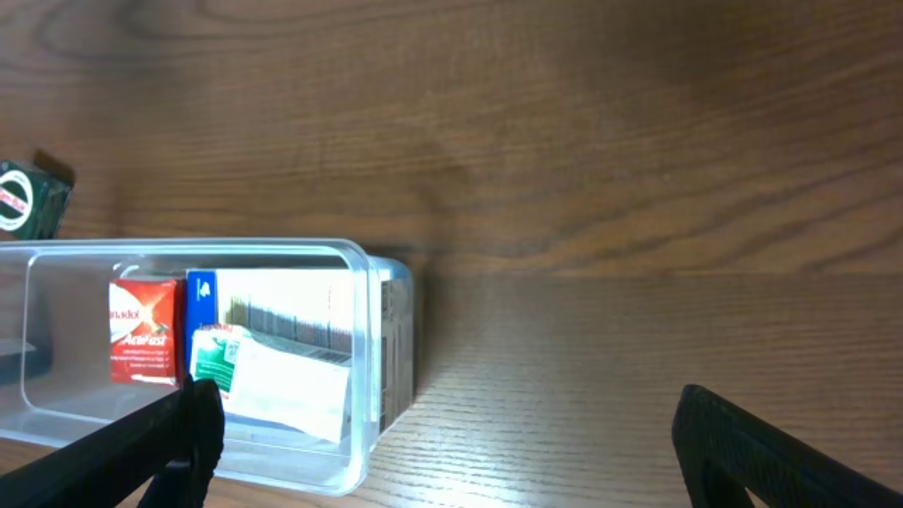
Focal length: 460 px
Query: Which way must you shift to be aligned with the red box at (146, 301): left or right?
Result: left
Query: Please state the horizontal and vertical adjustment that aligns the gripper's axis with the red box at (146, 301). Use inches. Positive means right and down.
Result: [-8.6, 3.8]
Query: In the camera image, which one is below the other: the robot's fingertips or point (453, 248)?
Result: the robot's fingertips
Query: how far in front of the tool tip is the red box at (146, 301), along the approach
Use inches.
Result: 8.3
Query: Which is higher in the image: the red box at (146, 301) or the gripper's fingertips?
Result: the red box at (146, 301)
